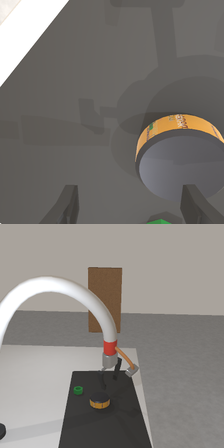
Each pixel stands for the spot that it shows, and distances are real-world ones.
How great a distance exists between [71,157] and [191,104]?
0.149 m

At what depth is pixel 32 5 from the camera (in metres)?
0.170

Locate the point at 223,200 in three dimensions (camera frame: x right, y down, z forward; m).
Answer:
(0.128, 0.101, 0.227)

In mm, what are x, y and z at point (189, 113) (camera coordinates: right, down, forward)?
(74, 1, 188)

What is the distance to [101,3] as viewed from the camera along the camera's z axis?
16.0cm

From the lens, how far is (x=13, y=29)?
0.183 metres

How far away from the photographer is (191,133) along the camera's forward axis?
160mm

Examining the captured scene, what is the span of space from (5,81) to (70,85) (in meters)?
0.071

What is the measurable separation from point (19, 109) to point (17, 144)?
0.169 feet

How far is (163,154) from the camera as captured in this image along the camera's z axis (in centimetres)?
17.2

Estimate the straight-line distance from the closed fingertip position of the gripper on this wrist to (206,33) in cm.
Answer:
13.6

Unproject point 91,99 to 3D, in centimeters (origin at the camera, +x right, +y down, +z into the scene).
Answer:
(-2.0, -1.3, 20.0)

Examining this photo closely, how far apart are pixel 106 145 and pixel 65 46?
111 mm

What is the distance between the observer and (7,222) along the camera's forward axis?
1.085ft

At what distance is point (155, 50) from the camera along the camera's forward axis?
168 millimetres

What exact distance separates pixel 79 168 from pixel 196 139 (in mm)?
147

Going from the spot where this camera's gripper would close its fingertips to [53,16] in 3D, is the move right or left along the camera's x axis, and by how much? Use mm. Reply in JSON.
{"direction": "left", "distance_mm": 62}

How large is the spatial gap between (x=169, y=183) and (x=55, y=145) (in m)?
0.133

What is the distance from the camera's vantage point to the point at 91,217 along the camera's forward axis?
0.936 ft

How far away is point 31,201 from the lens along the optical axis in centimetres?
29.3
